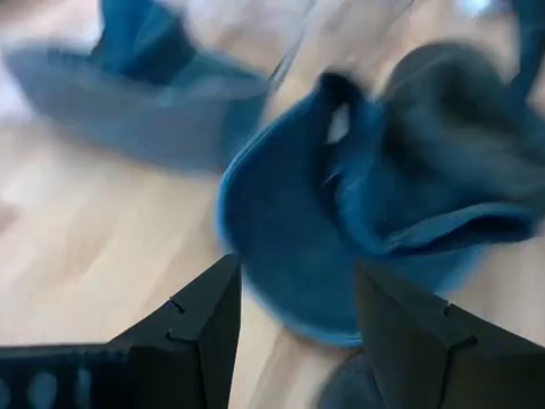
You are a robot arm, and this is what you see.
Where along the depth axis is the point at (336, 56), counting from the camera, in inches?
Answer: 15.6 in
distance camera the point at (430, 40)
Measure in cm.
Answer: 44.7 cm
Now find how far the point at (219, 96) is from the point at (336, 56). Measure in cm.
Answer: 19.4 cm
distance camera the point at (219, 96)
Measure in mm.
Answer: 258 mm
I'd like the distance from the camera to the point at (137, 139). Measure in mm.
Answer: 273 mm
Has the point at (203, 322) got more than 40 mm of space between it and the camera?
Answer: yes
